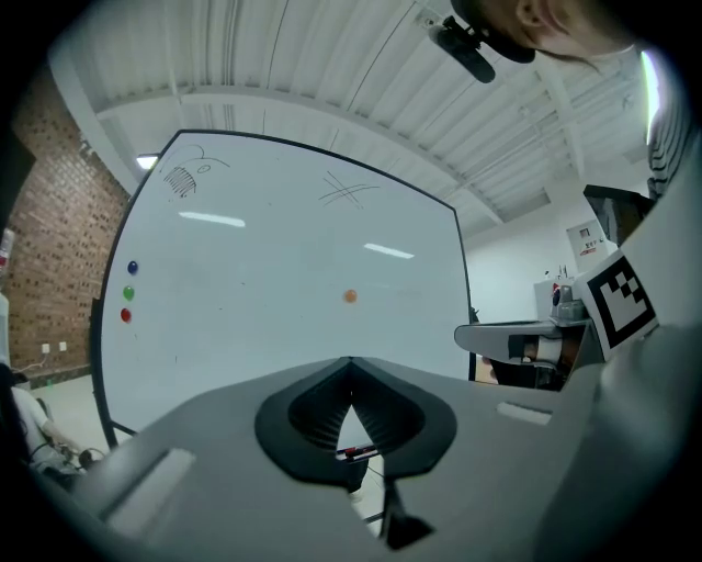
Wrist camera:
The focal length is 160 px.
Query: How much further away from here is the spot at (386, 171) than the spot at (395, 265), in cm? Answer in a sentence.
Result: The distance from the camera to the spot at (386, 171) minus the distance to the spot at (395, 265) comes out to 148.0 cm.
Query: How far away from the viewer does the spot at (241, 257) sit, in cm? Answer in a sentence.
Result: Seen from the camera, the spot at (241, 257) lies at a depth of 32.4 cm.
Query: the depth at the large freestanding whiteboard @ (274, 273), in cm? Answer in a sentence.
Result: The camera's distance to the large freestanding whiteboard @ (274, 273) comes out to 34.7 cm.
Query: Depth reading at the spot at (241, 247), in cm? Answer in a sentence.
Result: The spot at (241, 247) sits 32.7 cm from the camera.
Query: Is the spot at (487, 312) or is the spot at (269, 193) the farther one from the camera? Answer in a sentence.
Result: From the camera's viewpoint, the farther of the spot at (487, 312) and the spot at (269, 193) is the spot at (487, 312).
